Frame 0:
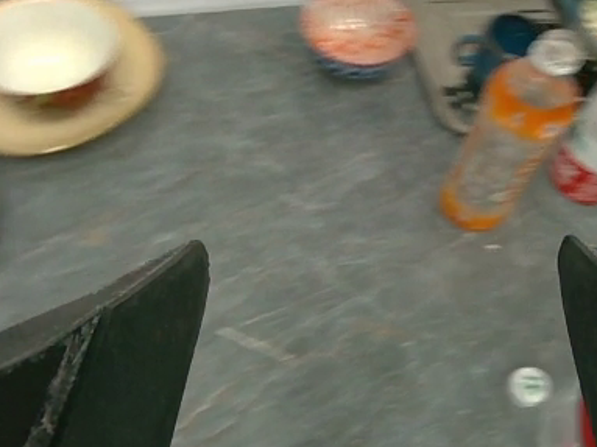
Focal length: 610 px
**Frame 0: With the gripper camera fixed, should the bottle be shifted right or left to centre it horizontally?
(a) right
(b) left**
(b)

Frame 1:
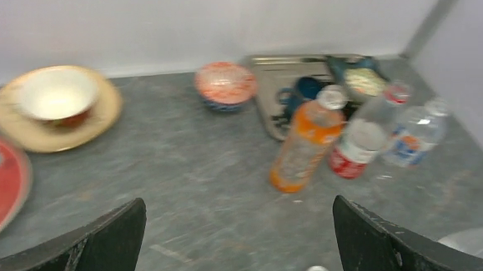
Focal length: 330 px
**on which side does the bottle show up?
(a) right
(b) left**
(a)

